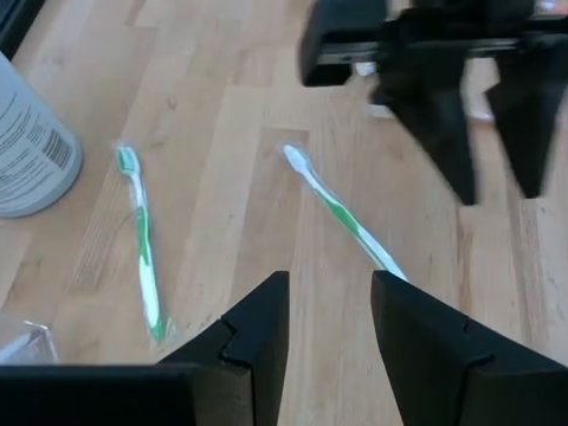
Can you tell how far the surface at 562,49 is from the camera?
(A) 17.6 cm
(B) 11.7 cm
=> A
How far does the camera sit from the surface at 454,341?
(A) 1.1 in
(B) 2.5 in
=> B
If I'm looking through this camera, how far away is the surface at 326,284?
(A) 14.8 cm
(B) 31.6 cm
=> B
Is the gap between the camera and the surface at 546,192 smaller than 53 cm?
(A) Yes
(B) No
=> A
